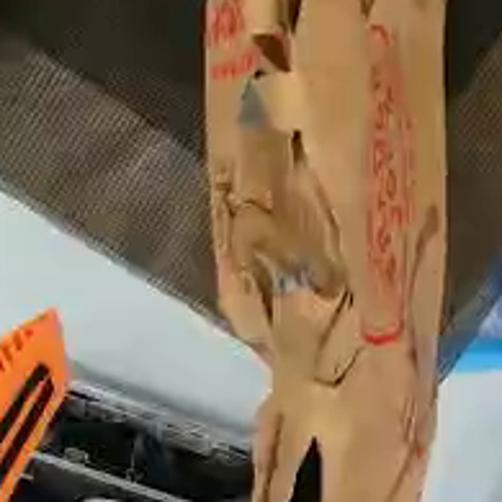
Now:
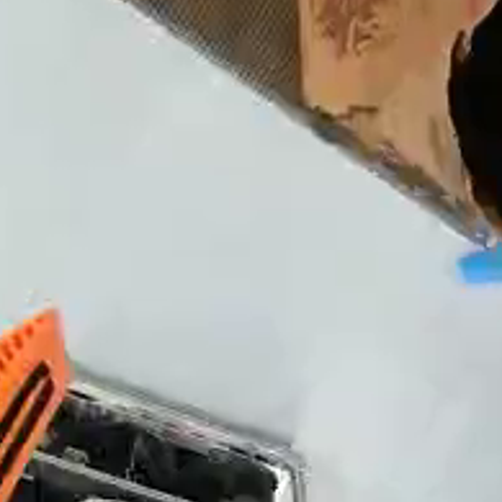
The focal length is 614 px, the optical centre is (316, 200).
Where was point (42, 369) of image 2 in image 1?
on the gripper
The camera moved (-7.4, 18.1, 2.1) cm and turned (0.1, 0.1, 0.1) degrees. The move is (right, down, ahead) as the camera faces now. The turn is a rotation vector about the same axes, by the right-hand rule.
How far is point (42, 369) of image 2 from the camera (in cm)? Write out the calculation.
Match in image 1: it moves with the camera, so can't triangulate
Depth by eye ≈ 16.0 cm
